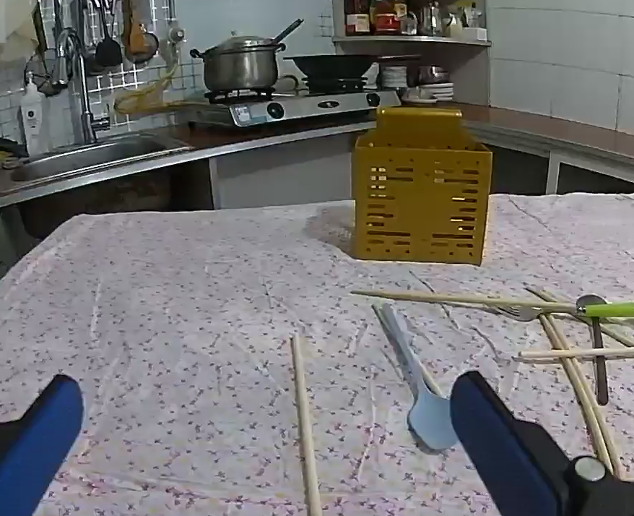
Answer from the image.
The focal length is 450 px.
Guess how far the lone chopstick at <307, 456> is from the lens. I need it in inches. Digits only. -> 10.2
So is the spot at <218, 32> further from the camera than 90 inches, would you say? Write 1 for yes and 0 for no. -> 0
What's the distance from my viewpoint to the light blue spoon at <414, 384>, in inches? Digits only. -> 12.7
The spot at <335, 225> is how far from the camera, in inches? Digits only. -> 24.0
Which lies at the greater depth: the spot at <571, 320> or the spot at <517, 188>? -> spot at <517, 188>
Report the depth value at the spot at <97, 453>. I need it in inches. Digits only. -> 9.6
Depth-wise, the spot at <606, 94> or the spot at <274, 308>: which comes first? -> spot at <274, 308>
